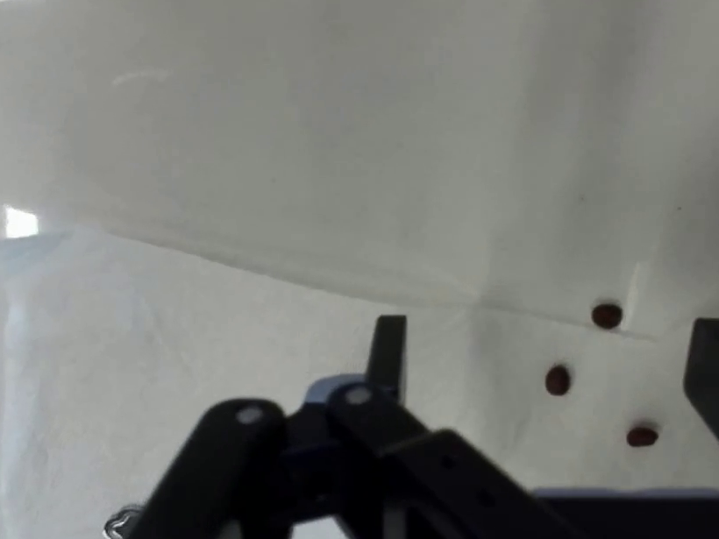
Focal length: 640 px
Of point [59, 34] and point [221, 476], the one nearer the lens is point [221, 476].
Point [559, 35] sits 17.4 cm from the camera.
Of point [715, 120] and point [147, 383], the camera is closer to point [715, 120].
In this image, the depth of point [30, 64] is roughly 19.2 cm.
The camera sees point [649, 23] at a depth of 17.1 cm.
